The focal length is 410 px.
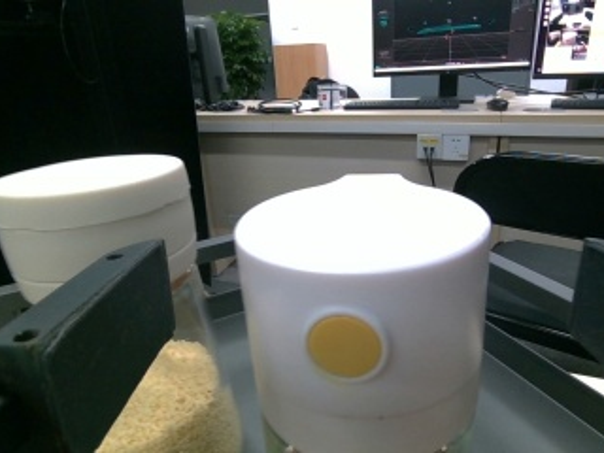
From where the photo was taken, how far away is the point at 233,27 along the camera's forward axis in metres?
3.417

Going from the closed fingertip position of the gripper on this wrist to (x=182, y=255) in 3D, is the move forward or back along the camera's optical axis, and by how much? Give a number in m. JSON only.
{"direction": "forward", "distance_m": 0.045}

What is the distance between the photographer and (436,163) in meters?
1.439

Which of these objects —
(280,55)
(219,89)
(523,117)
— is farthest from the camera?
(280,55)

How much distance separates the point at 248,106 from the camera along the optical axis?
1909 mm

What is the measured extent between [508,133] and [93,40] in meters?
1.356

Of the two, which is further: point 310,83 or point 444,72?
point 310,83

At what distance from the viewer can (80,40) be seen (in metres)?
1.342

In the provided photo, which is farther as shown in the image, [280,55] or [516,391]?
[280,55]

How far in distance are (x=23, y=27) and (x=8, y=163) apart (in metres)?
0.405

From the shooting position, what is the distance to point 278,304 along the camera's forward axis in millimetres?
95

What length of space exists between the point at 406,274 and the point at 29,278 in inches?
4.47

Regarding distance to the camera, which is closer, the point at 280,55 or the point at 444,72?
the point at 444,72

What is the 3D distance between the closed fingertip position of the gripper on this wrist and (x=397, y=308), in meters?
0.027

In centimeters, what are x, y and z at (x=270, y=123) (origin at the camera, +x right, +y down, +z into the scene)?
(-12.0, -41.0, 165.1)

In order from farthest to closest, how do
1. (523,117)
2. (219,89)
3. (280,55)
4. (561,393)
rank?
1. (280,55)
2. (219,89)
3. (523,117)
4. (561,393)

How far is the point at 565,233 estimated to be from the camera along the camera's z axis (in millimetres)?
764

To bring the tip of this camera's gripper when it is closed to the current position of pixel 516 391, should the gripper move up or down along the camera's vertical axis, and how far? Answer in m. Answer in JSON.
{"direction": "down", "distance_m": 0.090}

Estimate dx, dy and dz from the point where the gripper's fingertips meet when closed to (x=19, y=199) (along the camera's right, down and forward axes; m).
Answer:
(-0.104, -0.015, 0.022)

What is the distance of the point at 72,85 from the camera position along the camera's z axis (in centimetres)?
141.2

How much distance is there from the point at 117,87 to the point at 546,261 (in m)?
1.398

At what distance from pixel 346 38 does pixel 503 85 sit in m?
1.817

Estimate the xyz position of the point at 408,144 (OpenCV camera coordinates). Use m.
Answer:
(0.391, -0.300, 1.473)

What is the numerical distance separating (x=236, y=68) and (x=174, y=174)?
11.984ft

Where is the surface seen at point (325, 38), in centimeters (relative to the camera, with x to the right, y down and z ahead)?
(19.5, -151.4, 329.3)

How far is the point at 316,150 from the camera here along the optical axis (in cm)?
164.5

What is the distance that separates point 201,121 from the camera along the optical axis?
1.778 m
